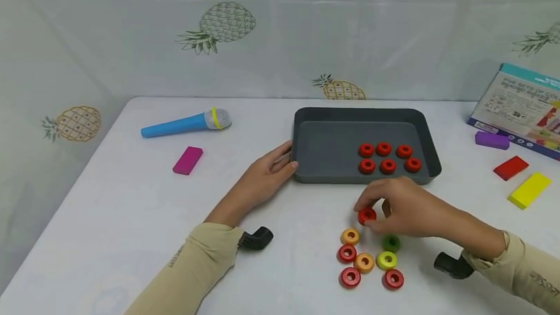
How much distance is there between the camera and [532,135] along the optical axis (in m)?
0.553

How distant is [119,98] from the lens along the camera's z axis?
0.726 m

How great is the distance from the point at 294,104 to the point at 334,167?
20.6 cm

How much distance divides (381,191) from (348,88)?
1.091ft

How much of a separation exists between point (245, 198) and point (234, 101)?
0.311 meters

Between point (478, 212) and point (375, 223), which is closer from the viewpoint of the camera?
point (375, 223)

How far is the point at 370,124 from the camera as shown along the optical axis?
62.8cm

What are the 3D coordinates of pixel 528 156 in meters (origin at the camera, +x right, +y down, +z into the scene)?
(0.481, 0.002, 0.559)

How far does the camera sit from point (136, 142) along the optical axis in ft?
2.196

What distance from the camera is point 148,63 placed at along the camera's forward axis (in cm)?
62.2

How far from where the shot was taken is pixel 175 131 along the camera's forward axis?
2.194 ft

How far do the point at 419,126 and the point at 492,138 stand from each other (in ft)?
0.486

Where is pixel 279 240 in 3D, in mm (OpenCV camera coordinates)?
(0, 144, 519)

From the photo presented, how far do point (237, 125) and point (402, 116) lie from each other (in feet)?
1.143

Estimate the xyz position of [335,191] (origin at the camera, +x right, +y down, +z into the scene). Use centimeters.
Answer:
(10.0, 6.9, 57.0)

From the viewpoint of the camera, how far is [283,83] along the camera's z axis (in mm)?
677

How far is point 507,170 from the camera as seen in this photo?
548mm

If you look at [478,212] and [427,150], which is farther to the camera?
[427,150]

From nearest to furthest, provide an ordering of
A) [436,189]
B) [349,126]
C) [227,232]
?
[227,232] < [436,189] < [349,126]

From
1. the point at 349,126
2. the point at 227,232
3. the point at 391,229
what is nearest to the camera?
the point at 391,229

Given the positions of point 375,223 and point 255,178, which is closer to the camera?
point 375,223

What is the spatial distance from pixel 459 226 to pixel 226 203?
1.058 feet

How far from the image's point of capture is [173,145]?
0.659 meters
